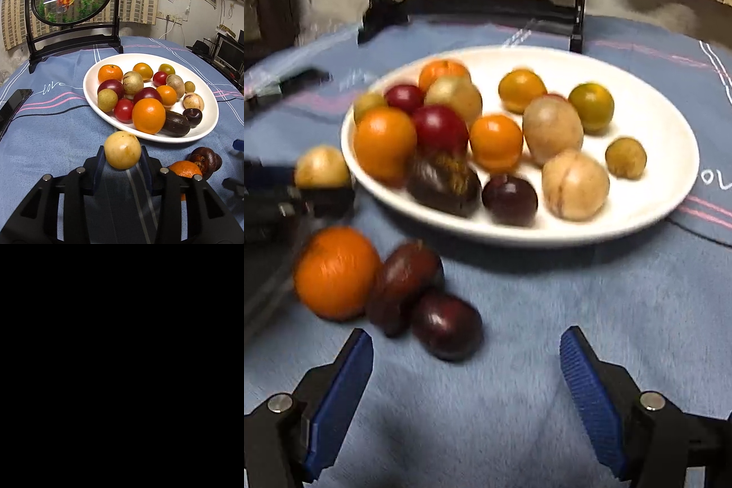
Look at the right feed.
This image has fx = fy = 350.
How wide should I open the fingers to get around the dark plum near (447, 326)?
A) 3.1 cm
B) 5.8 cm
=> A
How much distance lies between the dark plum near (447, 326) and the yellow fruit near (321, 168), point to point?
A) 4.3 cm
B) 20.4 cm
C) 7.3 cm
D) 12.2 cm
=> D
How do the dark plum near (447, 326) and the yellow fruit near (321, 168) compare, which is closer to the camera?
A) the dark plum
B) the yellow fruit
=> A
